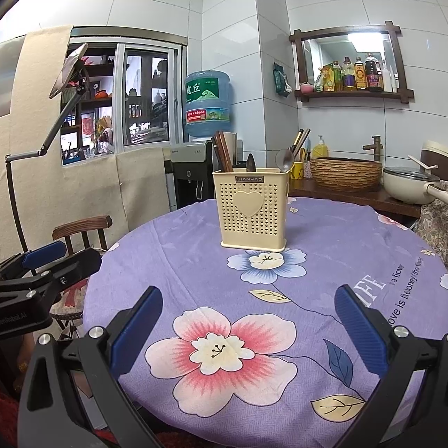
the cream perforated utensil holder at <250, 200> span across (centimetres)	13
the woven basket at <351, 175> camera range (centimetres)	85
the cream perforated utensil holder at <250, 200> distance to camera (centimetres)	40
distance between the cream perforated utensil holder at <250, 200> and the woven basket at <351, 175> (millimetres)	667
